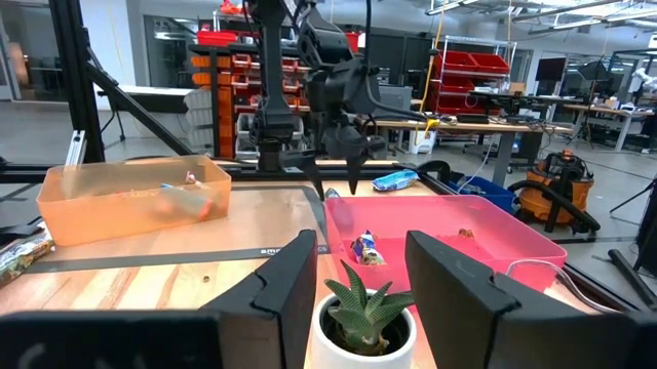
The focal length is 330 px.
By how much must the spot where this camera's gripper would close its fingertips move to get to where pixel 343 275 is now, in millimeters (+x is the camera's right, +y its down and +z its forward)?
(6, 89, 294)

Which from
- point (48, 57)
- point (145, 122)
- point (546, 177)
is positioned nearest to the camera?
point (145, 122)

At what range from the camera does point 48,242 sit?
42.0 centimetres

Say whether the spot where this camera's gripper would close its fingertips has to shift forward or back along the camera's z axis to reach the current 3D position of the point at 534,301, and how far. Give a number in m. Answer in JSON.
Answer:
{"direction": "back", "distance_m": 0.048}

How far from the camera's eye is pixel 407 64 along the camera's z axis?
4608 millimetres

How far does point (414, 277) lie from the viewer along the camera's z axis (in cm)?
9.7

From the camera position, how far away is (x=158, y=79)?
14.685 ft

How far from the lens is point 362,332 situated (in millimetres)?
233

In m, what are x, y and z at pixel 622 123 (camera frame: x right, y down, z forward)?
(4.355, -0.935, 4.883)

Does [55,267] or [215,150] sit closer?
[55,267]

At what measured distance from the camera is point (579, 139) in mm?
5410

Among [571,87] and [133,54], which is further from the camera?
[571,87]

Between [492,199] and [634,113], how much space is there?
147.51 inches

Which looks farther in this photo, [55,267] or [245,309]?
[55,267]

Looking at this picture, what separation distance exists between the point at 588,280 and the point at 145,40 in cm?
517.6

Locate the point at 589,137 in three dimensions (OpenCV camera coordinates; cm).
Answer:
(411.3, -76.8, 519.5)

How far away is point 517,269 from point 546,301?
36.0 cm

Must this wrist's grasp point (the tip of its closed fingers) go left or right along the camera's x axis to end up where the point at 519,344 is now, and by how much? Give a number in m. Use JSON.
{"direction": "right", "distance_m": 0.020}

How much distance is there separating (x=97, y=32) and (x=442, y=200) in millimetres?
5122

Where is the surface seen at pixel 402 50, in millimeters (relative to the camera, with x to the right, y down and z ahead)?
(1006, -1865, 4545)

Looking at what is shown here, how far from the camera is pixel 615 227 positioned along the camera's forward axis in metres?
2.780

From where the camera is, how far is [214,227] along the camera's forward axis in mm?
525

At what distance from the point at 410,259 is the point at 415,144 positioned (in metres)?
3.935

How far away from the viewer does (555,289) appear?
420 mm

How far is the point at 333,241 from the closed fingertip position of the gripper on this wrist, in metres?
0.350

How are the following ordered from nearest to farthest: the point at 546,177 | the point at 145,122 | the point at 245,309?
1. the point at 245,309
2. the point at 145,122
3. the point at 546,177

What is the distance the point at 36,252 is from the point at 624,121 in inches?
256.63
